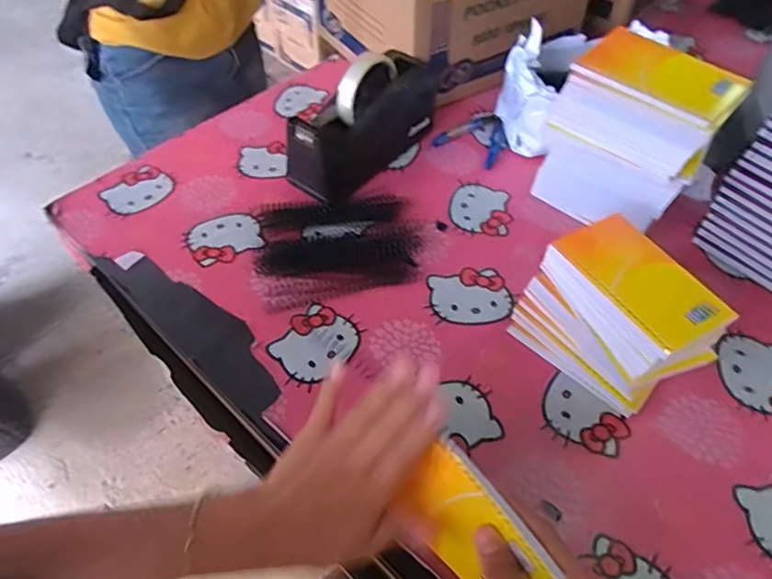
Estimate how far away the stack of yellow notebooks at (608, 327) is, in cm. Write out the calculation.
Edges: (553, 240), (705, 365)
Actual size ≈ 17.0 cm
Apparent size = √((705 - 553)² + (365 - 240)²) = 197 px
Focal length ≈ 540 px
Depth = focal length · actual size / apparent size = 540 · 17.0 / 197 = 46.6 cm
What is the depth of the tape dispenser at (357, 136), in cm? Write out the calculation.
Edges: (295, 186), (444, 52)
Actual size ≈ 23.7 cm
Apparent size = √((444 - 295)² + (186 - 52)²) = 200 px
Depth = focal length · actual size / apparent size = 540 · 23.7 / 200 = 64.0 cm
